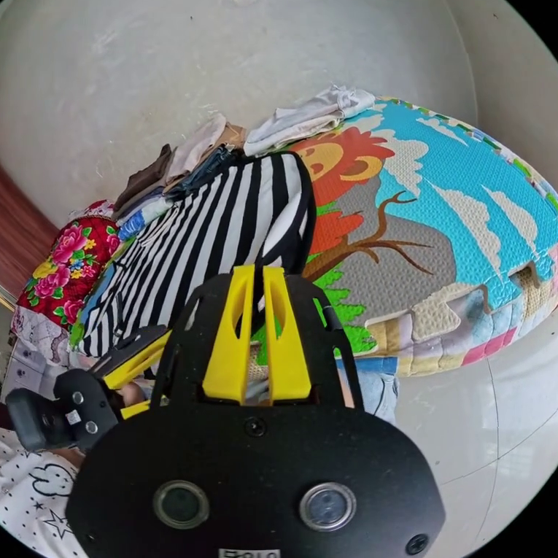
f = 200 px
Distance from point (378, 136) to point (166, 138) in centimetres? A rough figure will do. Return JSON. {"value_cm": 106}
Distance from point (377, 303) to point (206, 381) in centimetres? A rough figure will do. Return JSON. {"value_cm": 20}
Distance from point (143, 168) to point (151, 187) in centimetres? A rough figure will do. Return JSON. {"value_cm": 37}
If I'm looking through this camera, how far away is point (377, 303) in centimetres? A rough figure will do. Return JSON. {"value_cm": 21}
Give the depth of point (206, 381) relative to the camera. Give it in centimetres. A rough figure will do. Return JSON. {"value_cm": 6}
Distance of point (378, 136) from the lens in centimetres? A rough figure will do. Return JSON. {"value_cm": 38}
